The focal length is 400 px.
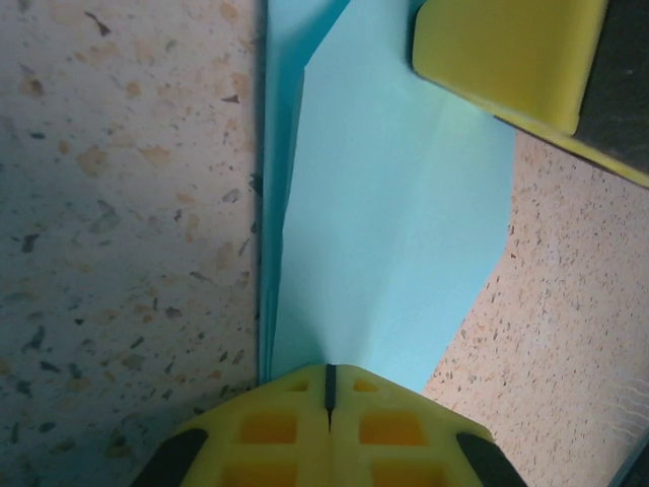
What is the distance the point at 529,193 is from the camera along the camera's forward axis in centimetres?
14.6

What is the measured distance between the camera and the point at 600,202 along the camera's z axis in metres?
0.196

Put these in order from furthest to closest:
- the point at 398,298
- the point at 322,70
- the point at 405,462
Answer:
the point at 398,298
the point at 322,70
the point at 405,462

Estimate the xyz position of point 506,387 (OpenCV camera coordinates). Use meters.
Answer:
(0.075, 0.060, 0.162)

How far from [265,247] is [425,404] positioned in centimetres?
4.2

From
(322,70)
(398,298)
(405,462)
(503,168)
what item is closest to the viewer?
(405,462)

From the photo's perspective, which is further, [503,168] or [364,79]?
[503,168]

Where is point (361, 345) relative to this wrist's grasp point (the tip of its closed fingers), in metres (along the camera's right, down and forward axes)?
(0.008, -0.008, 0.008)

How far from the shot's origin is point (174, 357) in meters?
0.071

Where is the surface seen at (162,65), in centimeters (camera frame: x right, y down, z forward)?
(-2.5, -2.8, 6.2)

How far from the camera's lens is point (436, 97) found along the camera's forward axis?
0.102 m

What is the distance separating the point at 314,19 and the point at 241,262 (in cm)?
4.9

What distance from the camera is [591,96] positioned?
0.069 meters

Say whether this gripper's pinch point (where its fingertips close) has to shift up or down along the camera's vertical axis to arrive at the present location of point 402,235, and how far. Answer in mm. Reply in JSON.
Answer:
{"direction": "up", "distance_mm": 36}

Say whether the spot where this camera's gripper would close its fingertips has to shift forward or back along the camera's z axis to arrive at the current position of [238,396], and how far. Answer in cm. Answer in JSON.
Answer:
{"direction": "back", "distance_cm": 1.9}

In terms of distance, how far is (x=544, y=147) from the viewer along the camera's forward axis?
147 millimetres

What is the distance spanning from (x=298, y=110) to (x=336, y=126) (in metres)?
0.010

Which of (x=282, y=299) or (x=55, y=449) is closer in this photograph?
(x=55, y=449)

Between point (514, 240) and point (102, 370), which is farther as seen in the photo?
point (514, 240)

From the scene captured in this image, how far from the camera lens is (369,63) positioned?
86 millimetres

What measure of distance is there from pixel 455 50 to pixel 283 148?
4.2cm

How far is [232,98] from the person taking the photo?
2.74 inches

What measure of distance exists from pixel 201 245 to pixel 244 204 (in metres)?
0.011

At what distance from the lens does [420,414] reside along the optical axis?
0.068 meters

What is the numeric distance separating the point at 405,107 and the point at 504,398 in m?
0.131

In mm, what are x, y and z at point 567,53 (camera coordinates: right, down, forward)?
(42, -33, 68)

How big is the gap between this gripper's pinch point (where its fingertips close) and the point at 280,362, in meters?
0.016
